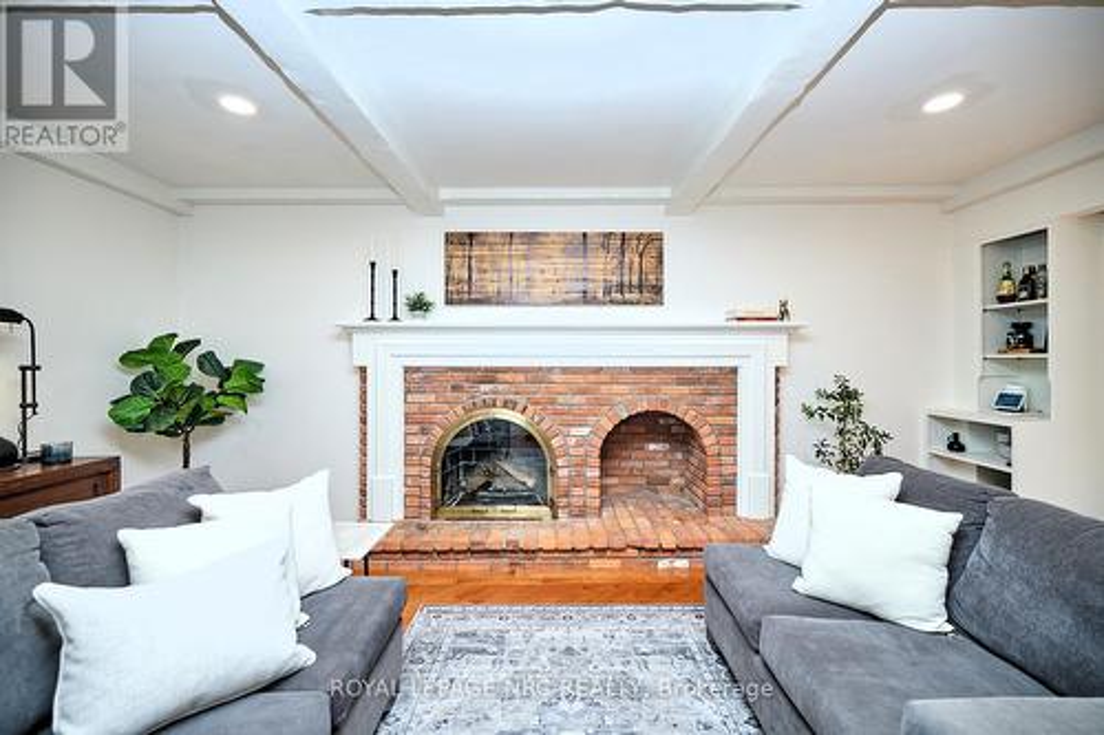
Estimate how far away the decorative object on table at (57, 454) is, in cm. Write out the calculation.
Edges: (39, 454), (73, 451)
Actual size ≈ 16.5 cm
Size in pixels = √((73 − 39)² + (454 − 451)²) = 34 px
Focal length ≈ 560 px
Depth = focal length × actual size / size in pixels = 560 × 16.5 / 34 = 271.8 cm
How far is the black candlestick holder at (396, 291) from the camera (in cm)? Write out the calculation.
Edges: (395, 268), (395, 321)
Actual size ≈ 38.4 cm
Size in pixels = 321 − 268 = 53 px
Depth = focal length × actual size / size in pixels = 560 × 38.4 / 53 = 405.7 cm
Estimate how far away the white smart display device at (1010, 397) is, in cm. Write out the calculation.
Edges: (993, 399), (1027, 399)
Actual size ≈ 22.4 cm
Size in pixels = 1027 − 993 = 34 px
Depth = focal length × actual size / size in pixels = 560 × 22.4 / 34 = 368.9 cm
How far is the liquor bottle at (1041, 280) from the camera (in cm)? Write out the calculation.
Edges: (1041, 263), (1041, 299)
Actual size ≈ 22.9 cm
Size in pixels = 299 − 263 = 36 px
Depth = focal length × actual size / size in pixels = 560 × 22.9 / 36 = 356.2 cm
